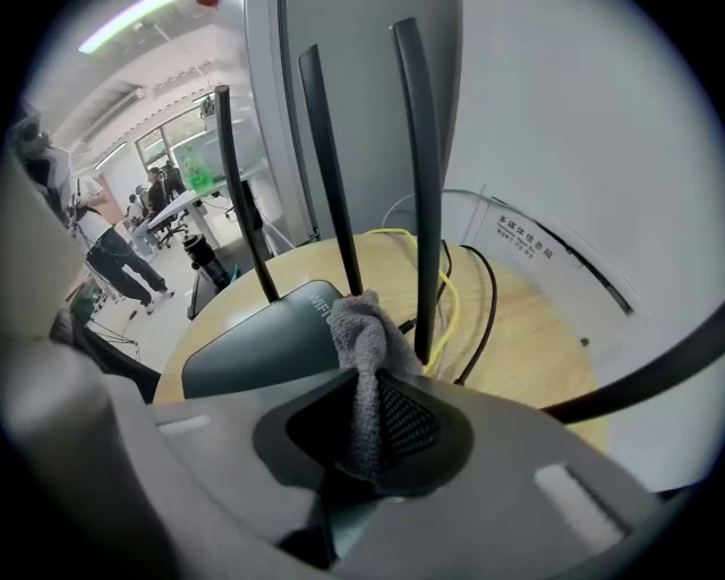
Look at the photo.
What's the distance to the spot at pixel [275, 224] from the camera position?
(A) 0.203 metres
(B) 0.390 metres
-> (B)
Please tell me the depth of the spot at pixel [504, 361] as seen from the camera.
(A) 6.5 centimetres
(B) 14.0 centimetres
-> (B)
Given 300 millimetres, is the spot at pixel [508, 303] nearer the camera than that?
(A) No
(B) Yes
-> (B)
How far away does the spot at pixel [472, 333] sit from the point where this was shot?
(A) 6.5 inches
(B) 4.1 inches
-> (A)
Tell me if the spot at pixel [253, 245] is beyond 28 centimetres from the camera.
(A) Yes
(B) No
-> (B)
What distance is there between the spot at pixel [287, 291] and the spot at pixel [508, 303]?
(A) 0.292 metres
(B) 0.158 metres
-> (A)
